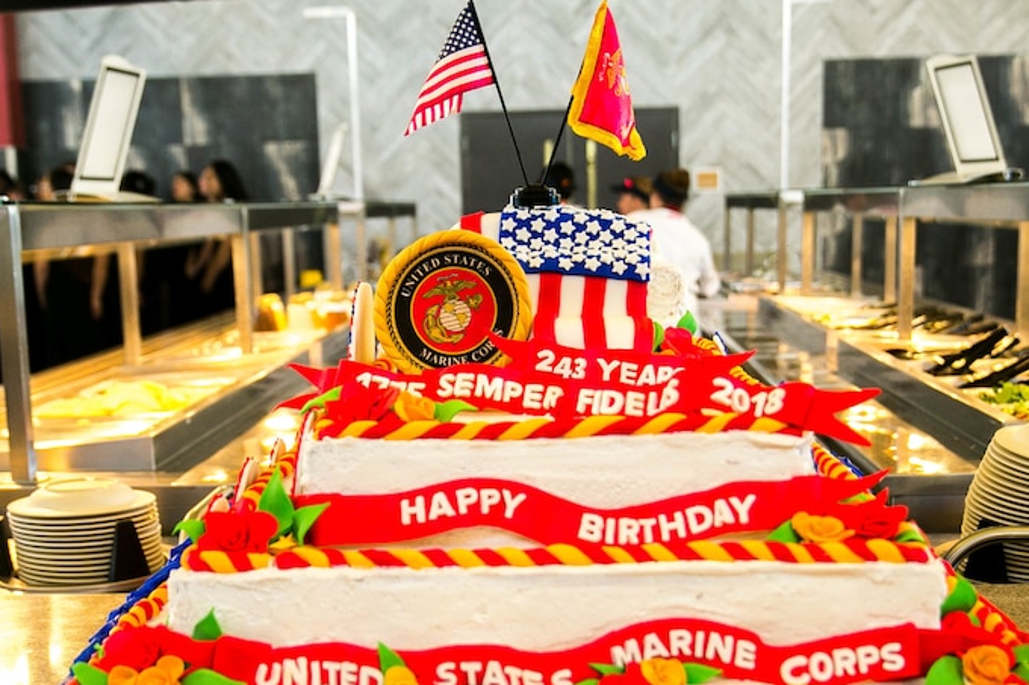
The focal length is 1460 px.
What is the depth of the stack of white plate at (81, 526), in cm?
287.5
